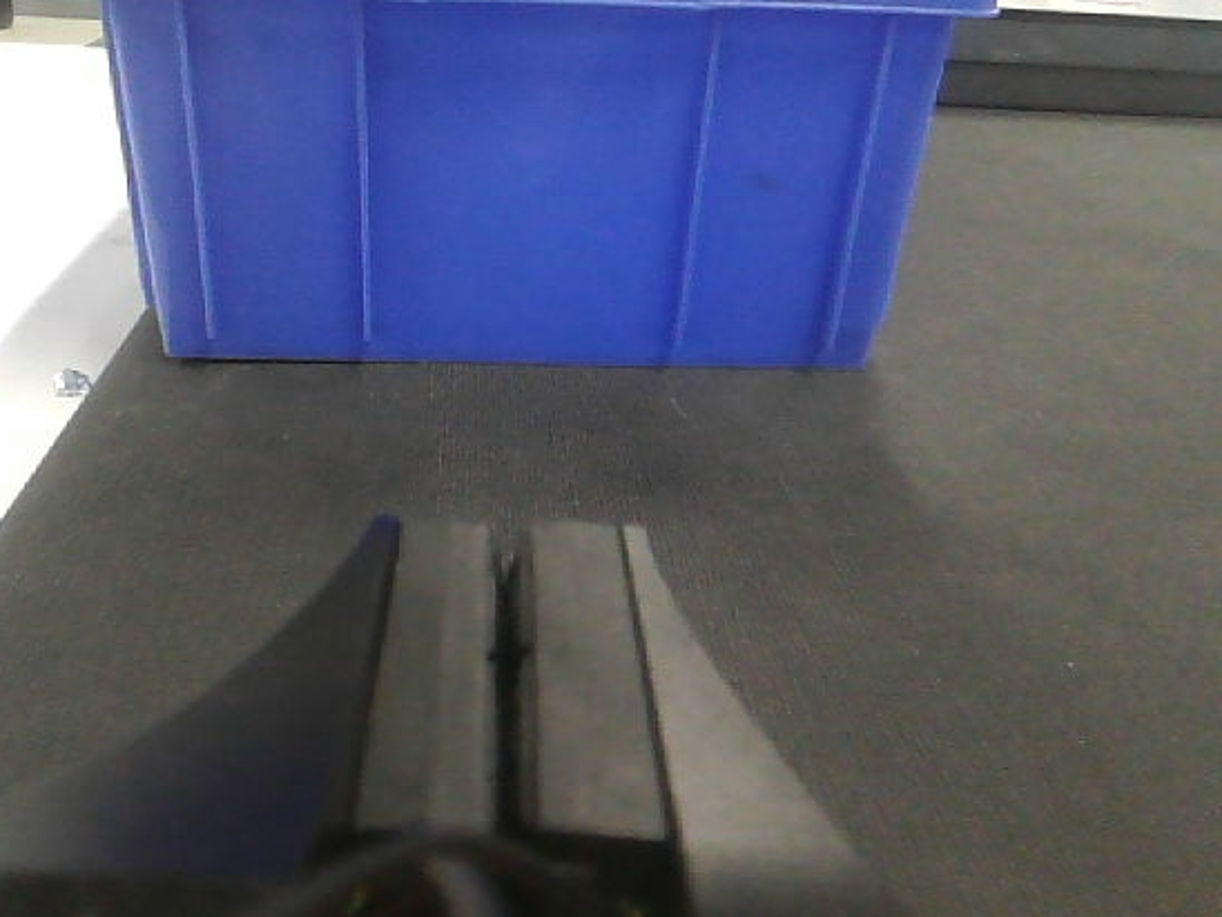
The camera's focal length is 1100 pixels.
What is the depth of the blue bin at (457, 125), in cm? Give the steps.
True size ≈ 31.8 cm
Endpoints: (123, 121), (926, 133)
Size in pixels = √((926 − 123)² + (133 − 121)²) = 803 px
Depth = focal length × true size / size in pixels = 1100 × 31.8 / 803 = 43.6 cm
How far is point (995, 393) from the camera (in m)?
0.48
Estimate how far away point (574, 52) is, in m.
0.42
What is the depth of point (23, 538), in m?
0.36
